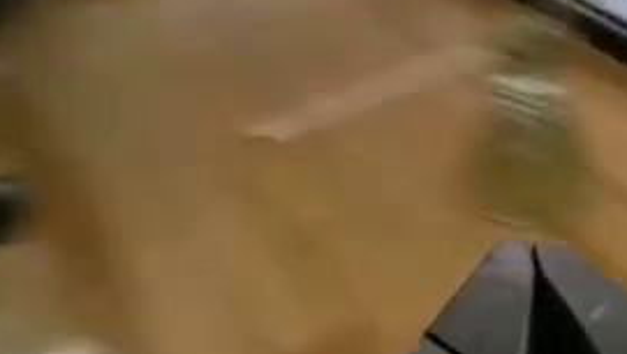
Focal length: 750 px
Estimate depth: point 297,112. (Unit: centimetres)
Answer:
48.0
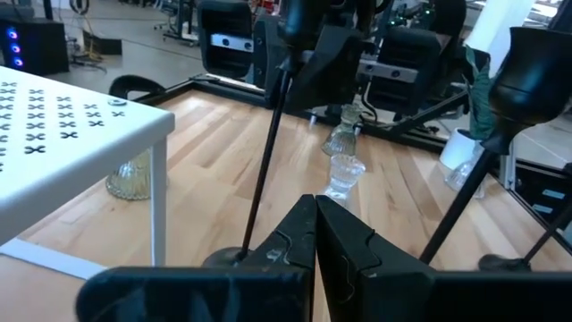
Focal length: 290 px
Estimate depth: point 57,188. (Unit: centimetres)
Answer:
10.6
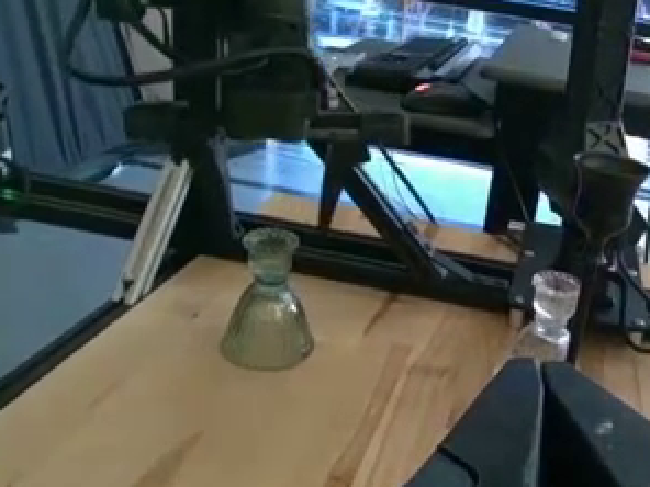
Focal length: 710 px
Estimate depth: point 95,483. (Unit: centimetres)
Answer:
43.2
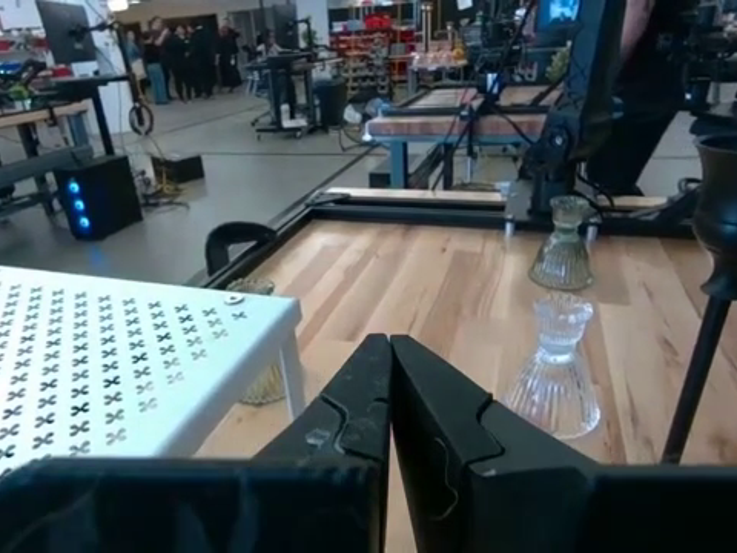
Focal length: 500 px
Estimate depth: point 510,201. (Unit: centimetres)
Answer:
77.4
